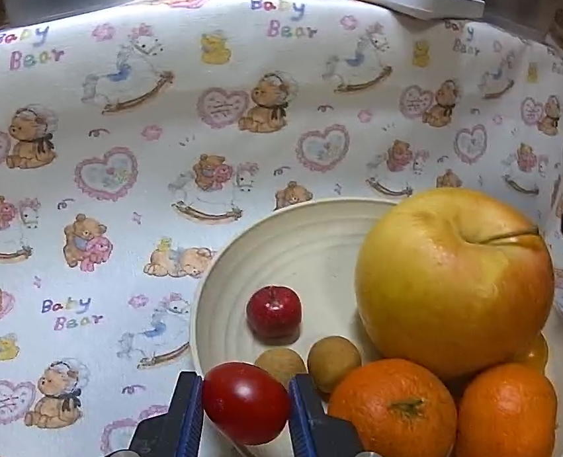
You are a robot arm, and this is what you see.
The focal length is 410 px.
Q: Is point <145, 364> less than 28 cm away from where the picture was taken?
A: yes
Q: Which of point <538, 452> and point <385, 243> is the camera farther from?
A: point <385, 243>
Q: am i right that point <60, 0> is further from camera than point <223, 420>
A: yes
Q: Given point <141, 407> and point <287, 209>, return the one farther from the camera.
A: point <287, 209>
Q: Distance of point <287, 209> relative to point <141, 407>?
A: 13.6 cm
